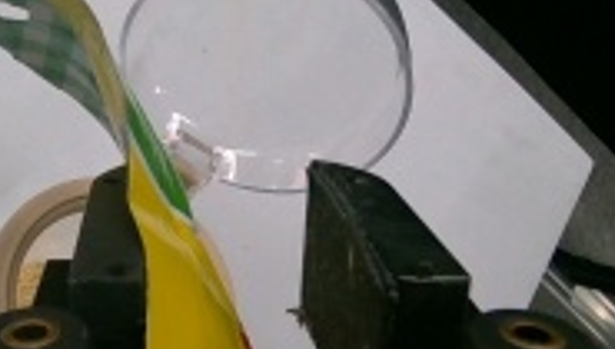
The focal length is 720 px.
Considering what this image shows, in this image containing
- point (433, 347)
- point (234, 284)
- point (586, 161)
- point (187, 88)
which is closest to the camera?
point (433, 347)

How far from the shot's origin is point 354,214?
9.3 centimetres

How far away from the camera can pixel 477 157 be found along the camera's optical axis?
1.501ft

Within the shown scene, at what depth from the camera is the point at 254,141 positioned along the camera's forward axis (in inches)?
8.58

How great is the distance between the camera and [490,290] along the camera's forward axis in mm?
420

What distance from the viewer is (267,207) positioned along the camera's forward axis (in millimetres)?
363

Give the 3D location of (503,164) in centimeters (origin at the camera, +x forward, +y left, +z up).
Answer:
(46.8, -11.5, 0.5)

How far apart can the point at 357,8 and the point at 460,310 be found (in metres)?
0.116

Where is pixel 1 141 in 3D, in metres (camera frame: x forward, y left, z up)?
(0.299, 0.133, 0.015)

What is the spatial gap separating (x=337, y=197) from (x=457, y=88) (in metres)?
0.388

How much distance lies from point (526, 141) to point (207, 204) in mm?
233

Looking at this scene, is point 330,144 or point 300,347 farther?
point 300,347

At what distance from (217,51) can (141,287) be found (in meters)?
0.128

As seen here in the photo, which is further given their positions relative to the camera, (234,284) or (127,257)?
(234,284)

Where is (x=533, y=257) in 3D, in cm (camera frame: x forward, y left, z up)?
(44.9, -12.7, -4.9)

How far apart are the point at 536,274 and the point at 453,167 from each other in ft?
0.252

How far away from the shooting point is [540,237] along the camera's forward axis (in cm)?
45.8

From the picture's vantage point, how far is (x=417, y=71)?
0.460 meters

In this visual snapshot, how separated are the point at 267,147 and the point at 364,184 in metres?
0.117

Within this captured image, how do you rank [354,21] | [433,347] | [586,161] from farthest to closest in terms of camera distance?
[586,161] → [354,21] → [433,347]

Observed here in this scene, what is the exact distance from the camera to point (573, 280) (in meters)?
1.434

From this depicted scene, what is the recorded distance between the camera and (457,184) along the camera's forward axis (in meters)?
0.439

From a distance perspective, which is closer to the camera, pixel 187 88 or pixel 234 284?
pixel 187 88
